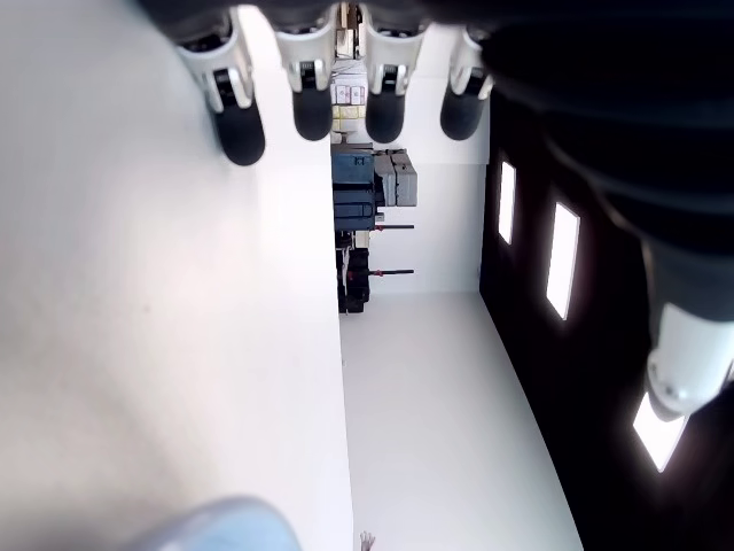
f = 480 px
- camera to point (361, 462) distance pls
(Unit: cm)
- Roughly 296.3 cm from the viewpoint.
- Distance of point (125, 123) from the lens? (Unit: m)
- Around 0.067 m.
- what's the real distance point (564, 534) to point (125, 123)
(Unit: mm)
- My estimate is 3081 mm.
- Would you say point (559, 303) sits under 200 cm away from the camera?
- No
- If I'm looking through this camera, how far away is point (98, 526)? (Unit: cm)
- Depth: 5.6 cm.
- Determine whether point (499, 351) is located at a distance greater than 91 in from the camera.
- Yes
